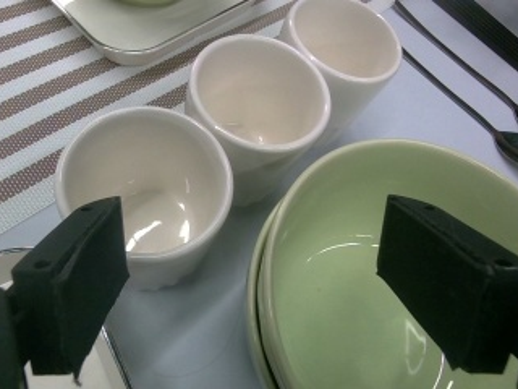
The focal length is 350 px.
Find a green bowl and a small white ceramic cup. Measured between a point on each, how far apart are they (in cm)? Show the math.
Green bowl: at (345, 341), depth ≈ 15.8 cm
Small white ceramic cup: at (146, 158), depth ≈ 15.9 cm
Difference in the image plane ≈ 12.2 cm
Depth difference = 15.9 − 15.8 = 0.1 cm
Distance = √(difference in the image plane² + depth difference²) = √(12.2² + 0.1²) = 12.2 cm
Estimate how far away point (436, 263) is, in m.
0.076
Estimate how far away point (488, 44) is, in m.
0.313
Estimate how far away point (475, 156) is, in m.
0.255
